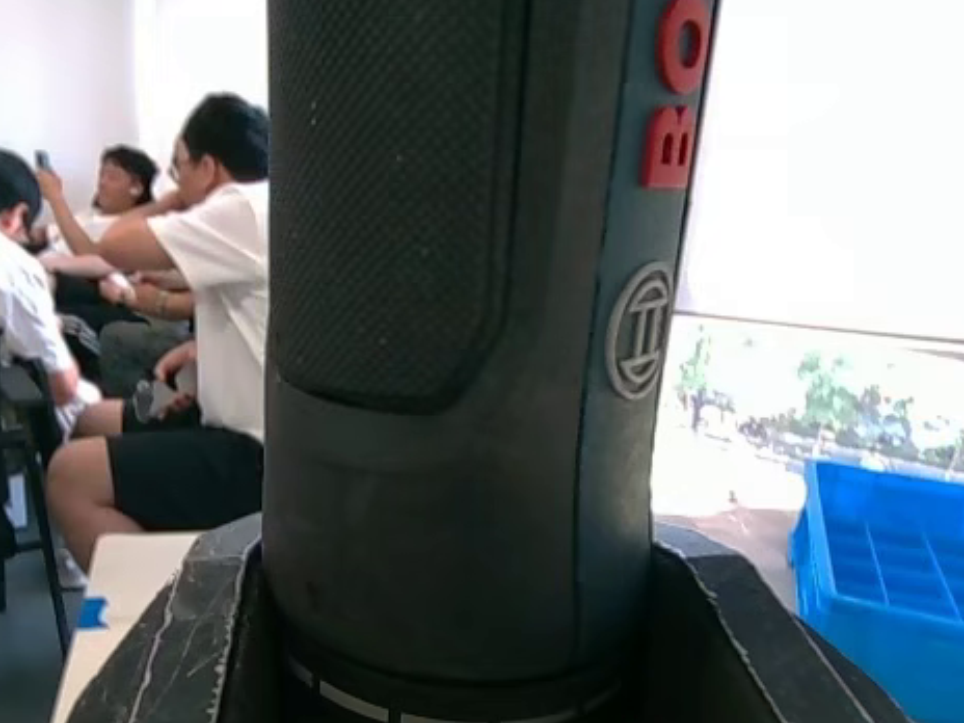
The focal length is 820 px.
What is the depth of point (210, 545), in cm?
8.1
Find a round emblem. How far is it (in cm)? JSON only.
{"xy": [640, 323], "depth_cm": 6.5}
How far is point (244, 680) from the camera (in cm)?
6.6
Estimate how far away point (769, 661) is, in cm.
6.4
